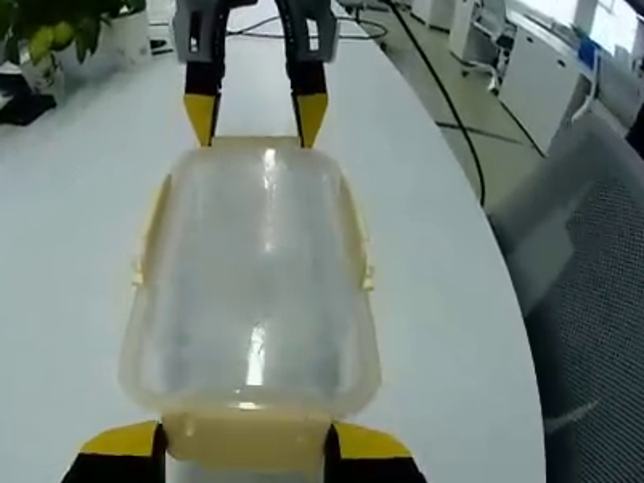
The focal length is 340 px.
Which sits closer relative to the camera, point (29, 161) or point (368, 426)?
point (368, 426)

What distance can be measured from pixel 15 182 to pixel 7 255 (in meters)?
0.137

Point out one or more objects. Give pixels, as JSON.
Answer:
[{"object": "clear plastic food container", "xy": [252, 273]}, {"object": "grey mesh chair", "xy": [638, 273]}]

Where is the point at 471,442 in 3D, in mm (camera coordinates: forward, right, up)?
(196, 115, -136)

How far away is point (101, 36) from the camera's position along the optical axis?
0.417 m

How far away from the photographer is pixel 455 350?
0.785ft

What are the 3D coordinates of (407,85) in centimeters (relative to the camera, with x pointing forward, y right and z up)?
(52.3, 15.5, 26.1)

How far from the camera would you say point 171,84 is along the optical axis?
456mm

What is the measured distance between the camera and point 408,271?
0.917ft

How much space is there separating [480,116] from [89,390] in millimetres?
2802

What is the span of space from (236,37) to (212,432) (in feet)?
2.403

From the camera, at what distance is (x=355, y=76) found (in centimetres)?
51.8

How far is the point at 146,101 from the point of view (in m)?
0.418

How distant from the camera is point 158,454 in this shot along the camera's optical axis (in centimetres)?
7.7

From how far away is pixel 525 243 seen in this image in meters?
0.309

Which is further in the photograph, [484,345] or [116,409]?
[484,345]

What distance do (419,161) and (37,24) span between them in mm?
601

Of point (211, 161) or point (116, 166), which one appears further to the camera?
point (116, 166)
